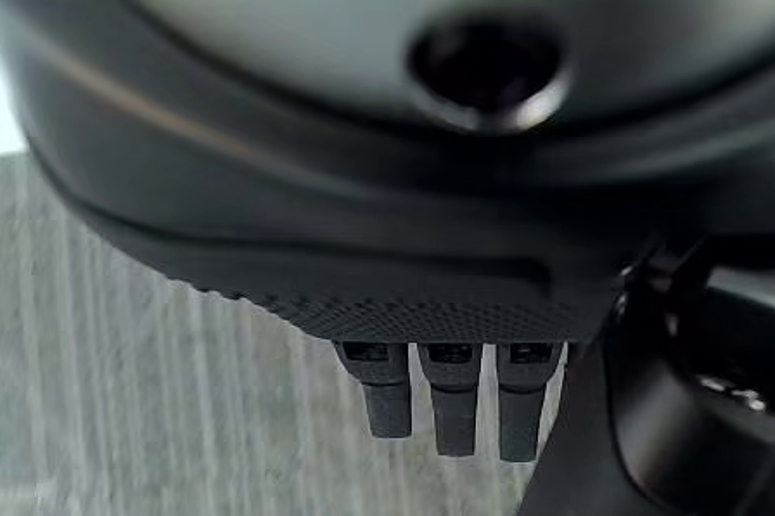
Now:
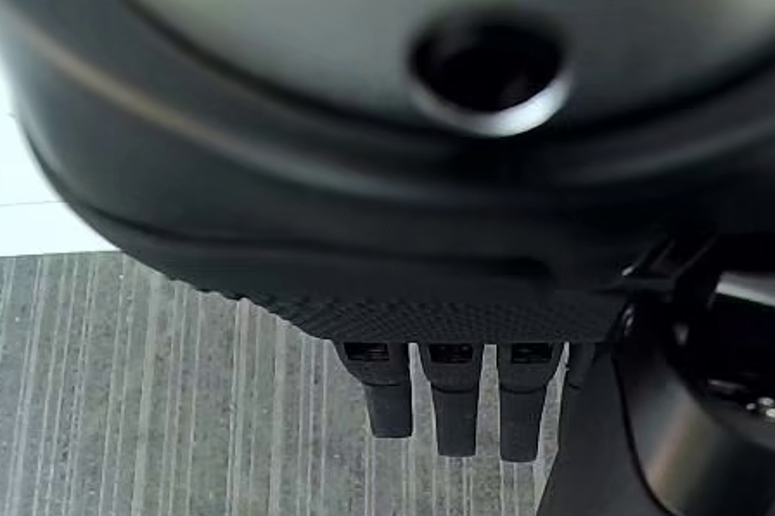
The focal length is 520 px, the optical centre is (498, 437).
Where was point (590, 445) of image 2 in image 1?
on the gripper
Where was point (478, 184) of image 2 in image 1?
on the gripper
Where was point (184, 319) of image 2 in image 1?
hidden
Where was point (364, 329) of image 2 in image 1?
on the gripper
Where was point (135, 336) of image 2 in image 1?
hidden
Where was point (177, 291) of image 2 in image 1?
hidden
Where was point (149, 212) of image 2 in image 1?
on the gripper
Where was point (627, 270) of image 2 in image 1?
on the gripper
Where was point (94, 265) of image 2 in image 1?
hidden
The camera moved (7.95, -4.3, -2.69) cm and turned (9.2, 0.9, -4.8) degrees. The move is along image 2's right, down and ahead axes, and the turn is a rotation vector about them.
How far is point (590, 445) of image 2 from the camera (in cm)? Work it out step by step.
Same point in image 1: it moves with the camera, so can't triangulate
Depth ≈ 6.5 cm
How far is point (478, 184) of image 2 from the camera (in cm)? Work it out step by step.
Same point in image 1: it moves with the camera, so can't triangulate
Depth ≈ 4.8 cm
